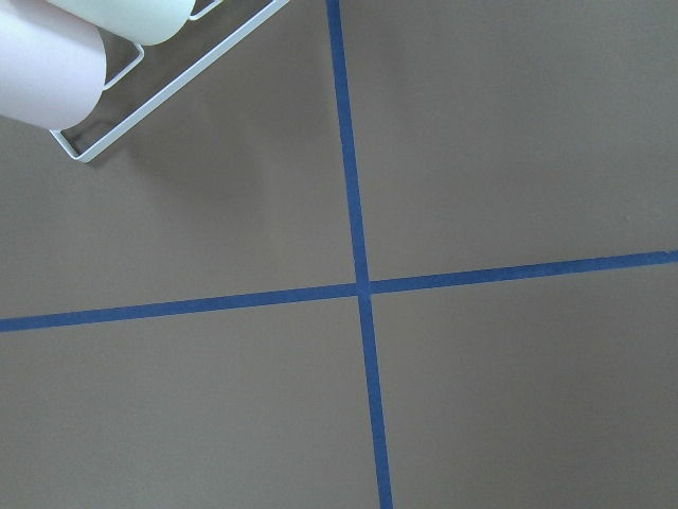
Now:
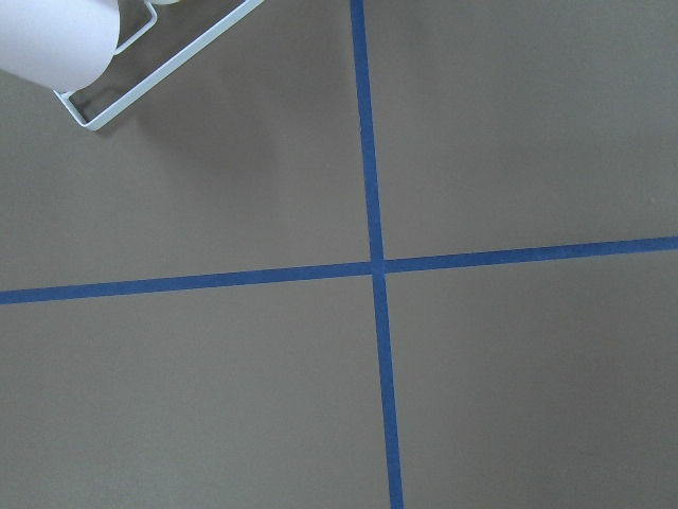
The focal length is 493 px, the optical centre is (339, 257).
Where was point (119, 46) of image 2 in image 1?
[107, 82]
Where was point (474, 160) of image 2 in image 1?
[453, 183]
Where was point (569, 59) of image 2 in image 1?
[543, 83]
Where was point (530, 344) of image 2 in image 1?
[513, 360]
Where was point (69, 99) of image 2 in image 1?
[61, 133]
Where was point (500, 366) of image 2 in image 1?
[485, 382]
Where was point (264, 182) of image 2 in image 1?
[251, 209]
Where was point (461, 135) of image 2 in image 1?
[440, 158]
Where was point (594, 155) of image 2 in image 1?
[571, 175]
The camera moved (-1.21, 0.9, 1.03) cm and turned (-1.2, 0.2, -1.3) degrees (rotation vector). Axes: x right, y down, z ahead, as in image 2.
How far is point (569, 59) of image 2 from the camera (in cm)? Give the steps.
Same point in image 1: (543, 83)
Lens distortion: small
With the camera's turn undone = (543, 83) rotated by (1.2, -0.2, 1.3) degrees = (547, 76)
Parallax in x = 547 - 569 = -22 px
Pixels from centre = 547 - 339 = 208 px
Depth = (focal length × move right - pixels from centre × move ahead) / parallax = (493 × (-1.21) - 208 × 1.03) / (-22) = (-596.53 - 214.24) / (-22) = -810.77 / (-22) = 36.9 cm
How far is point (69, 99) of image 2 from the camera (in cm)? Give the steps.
Same point in image 1: (61, 133)
Lens distortion: small
With the camera's turn undone = (61, 133) rotated by (1.2, -0.2, 1.3) degrees = (60, 115)
Parallax in y = 115 - 99 = 16 px
Pixels from centre = 115 - 257 = -142 px
Depth = (focal length × move down - pixels from centre × move ahead) / parallax = (493 × 0.9 - (-142) × 1.03) / 16 = (443.7 - (-146.26)) / 16 = 589.96 / 16 = 36.9 cm
